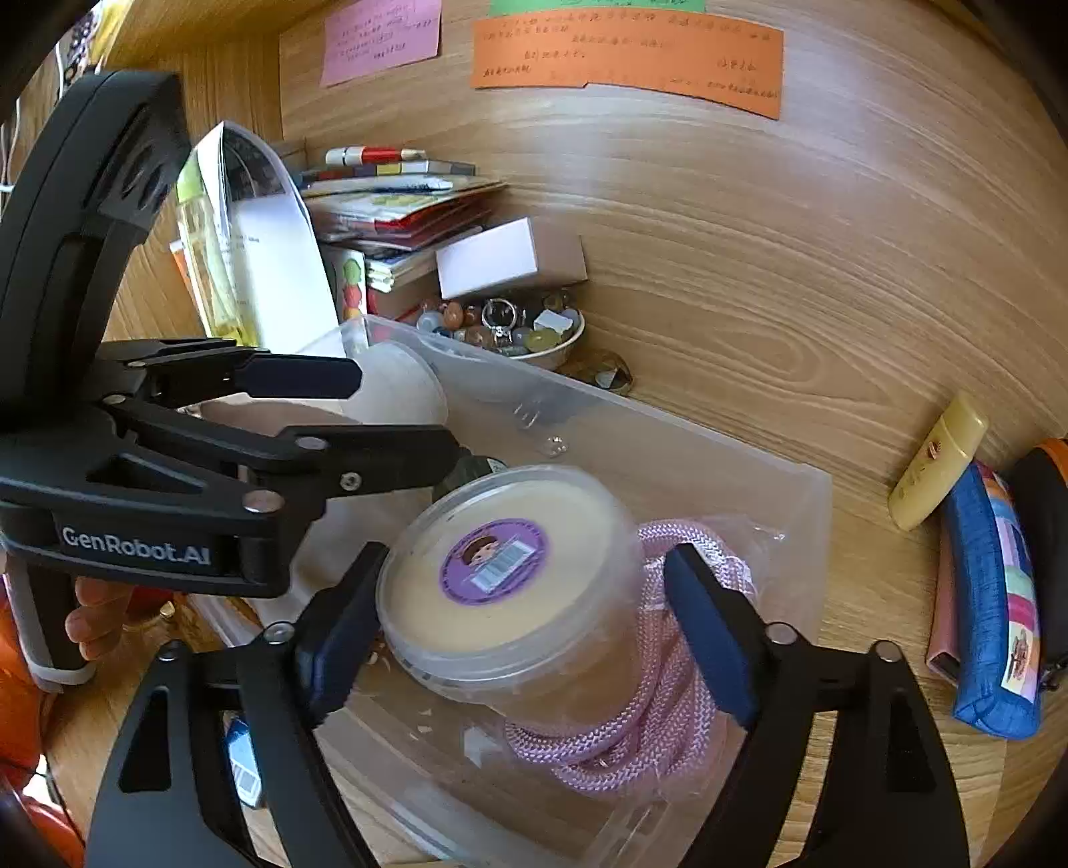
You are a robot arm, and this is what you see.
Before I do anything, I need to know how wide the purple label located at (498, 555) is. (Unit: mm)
Probably around 29 millimeters.

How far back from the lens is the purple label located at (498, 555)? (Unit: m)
Around 0.098 meters.

